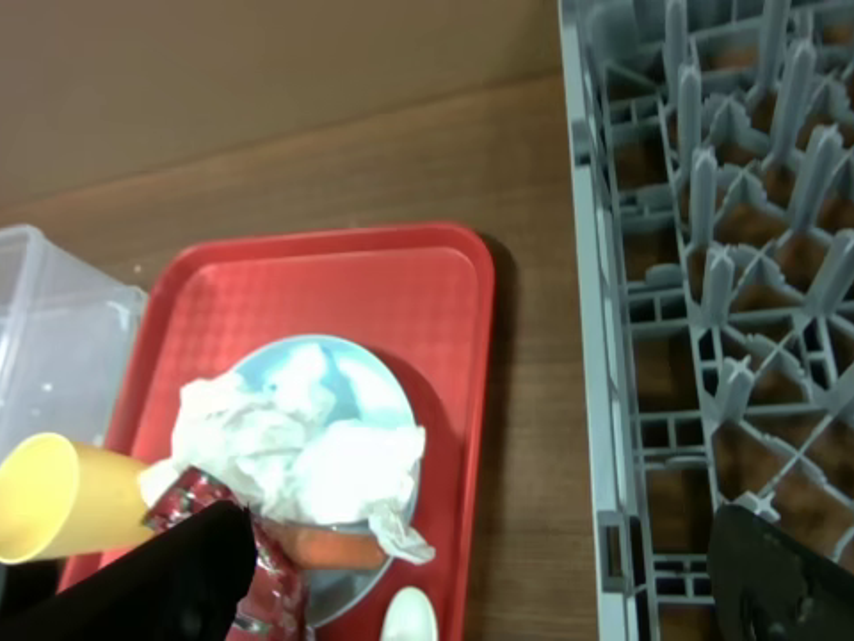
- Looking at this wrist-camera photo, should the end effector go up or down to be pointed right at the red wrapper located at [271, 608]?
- down
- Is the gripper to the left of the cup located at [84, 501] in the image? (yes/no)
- no
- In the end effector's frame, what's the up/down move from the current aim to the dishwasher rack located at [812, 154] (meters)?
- 0.03 metres up
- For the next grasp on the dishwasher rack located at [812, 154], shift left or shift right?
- right
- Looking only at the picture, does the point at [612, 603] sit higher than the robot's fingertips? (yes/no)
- no
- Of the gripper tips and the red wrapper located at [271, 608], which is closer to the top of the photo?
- the gripper tips
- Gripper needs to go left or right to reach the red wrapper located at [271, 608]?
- left
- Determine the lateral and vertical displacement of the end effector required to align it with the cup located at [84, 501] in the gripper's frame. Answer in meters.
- 0.24 metres left, then 0.17 metres down
